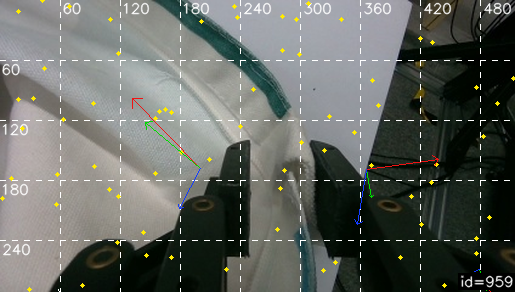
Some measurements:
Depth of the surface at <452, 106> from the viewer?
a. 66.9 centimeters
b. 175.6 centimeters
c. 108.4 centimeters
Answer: c.
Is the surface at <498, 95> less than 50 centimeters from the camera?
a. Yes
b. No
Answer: b.
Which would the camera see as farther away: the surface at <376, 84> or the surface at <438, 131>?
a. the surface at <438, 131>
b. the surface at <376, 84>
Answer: a.
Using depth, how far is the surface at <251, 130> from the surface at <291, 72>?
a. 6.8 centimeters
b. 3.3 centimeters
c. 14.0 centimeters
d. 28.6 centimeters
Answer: a.
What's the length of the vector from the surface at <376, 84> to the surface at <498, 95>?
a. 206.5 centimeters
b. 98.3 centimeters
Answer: b.
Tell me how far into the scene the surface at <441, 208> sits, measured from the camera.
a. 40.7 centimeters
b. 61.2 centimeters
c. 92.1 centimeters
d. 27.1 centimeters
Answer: c.
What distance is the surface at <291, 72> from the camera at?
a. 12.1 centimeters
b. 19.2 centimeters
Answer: b.
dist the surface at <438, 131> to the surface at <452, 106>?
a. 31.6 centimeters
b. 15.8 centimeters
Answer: b.
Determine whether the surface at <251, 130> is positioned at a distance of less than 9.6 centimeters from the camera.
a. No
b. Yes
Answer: a.
